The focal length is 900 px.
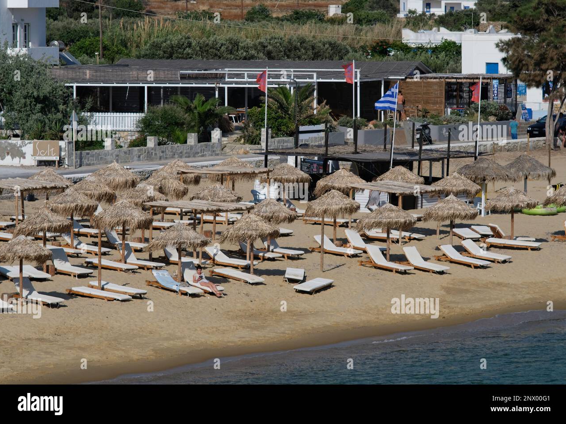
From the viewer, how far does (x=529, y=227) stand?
90.9ft

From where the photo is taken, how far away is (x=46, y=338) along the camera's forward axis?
1632 cm

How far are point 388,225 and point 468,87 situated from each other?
28.3 m

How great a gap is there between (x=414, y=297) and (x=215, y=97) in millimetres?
22057

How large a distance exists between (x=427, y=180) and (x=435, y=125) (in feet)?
36.8

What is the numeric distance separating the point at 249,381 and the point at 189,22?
56.0 metres

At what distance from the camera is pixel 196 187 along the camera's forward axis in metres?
32.6

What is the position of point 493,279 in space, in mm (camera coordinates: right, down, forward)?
(5148, 1653, 22025)

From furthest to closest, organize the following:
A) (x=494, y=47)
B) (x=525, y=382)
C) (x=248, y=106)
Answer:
1. (x=494, y=47)
2. (x=248, y=106)
3. (x=525, y=382)

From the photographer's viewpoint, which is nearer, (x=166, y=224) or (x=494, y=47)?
(x=166, y=224)

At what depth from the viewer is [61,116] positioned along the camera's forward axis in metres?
38.5

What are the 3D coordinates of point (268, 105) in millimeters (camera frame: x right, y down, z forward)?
(-651, -4747, 40126)

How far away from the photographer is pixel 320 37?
229 feet

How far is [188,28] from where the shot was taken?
67134mm

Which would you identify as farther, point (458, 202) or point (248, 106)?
point (248, 106)

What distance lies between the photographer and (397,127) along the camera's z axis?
41150 mm

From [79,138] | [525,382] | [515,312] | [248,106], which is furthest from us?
[248,106]

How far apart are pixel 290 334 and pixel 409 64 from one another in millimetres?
32136

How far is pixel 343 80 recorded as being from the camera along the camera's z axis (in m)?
42.4

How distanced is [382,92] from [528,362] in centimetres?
2803

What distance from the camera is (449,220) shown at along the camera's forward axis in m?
23.8

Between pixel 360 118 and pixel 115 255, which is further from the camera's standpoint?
pixel 360 118

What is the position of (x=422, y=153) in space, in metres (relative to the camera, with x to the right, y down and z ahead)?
(4.94, -2.08, 31.87)
